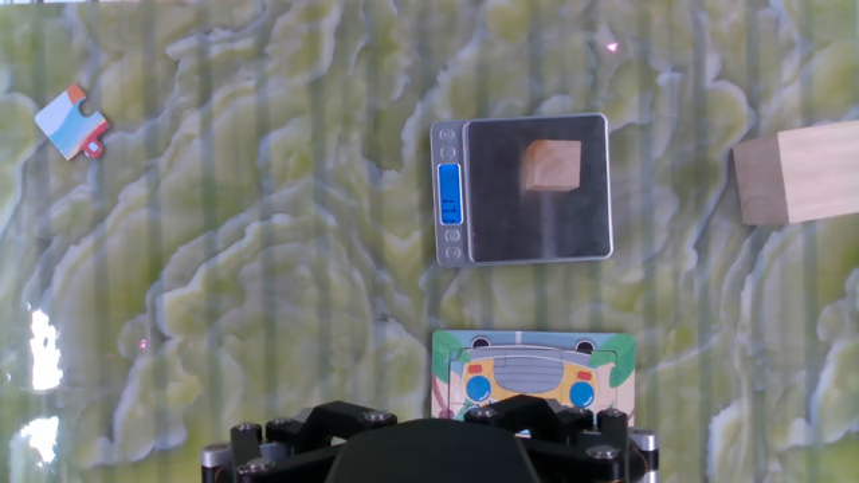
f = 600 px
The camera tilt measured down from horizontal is 90°.
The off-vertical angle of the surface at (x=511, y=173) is 88°.
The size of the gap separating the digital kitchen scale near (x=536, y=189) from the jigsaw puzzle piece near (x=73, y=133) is 233 mm.
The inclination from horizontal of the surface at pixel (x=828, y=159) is 1°.
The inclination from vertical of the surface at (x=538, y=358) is 87°.
